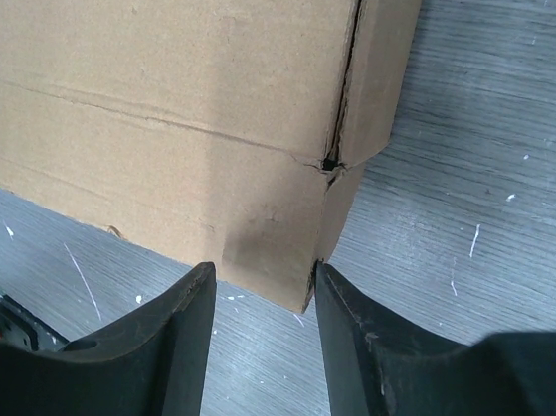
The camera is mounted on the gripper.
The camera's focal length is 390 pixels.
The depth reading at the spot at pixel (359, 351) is 75 mm.
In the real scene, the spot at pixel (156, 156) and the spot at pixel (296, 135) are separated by 63 mm, point to point.
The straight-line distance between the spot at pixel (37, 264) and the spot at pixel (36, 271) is 11 mm.
